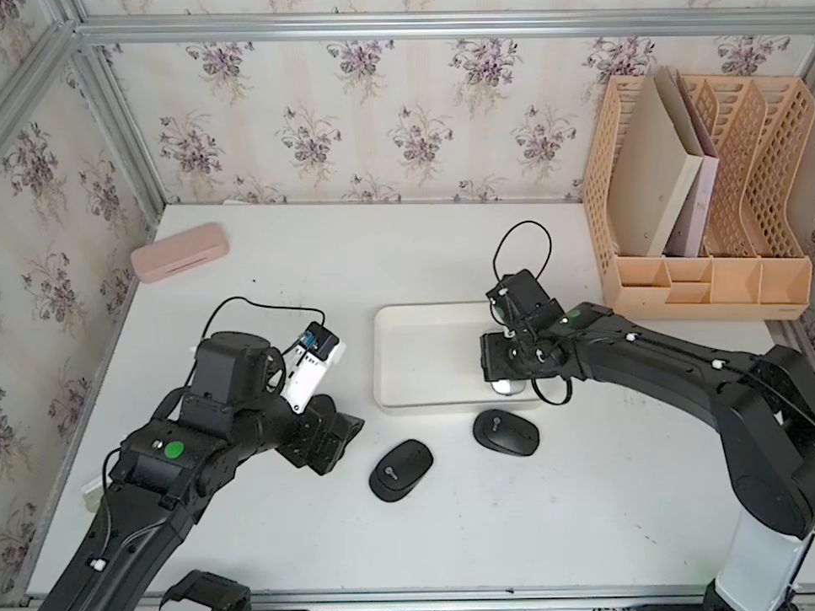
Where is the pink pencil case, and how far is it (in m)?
(166, 255), 1.115 m
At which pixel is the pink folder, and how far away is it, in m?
(688, 238), 1.003 m
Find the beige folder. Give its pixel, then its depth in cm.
(656, 154), 100.3 cm
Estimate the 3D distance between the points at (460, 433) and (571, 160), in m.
0.582
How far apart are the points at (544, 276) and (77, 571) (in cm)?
61.3
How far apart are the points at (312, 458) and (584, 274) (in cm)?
64.1
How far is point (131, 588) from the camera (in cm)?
45.9
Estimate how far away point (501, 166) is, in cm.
121.7
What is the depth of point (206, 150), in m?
1.178
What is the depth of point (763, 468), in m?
0.479
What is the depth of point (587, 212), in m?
1.212
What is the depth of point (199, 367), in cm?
56.1
